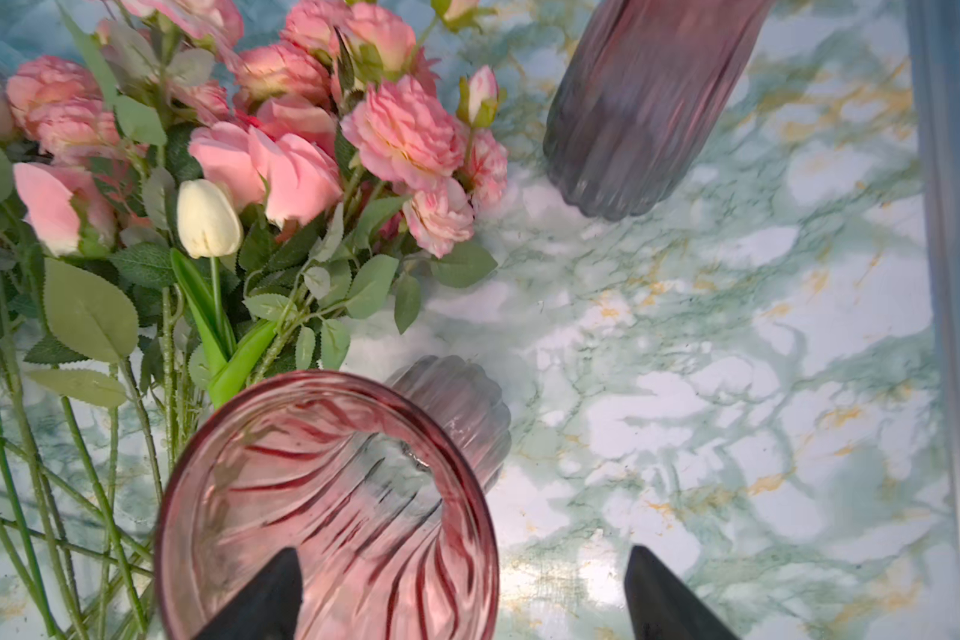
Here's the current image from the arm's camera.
With respect to the TCP, which is closer, the white tulip bud near (208, 217) or the blooms near (402, 130)?

The blooms

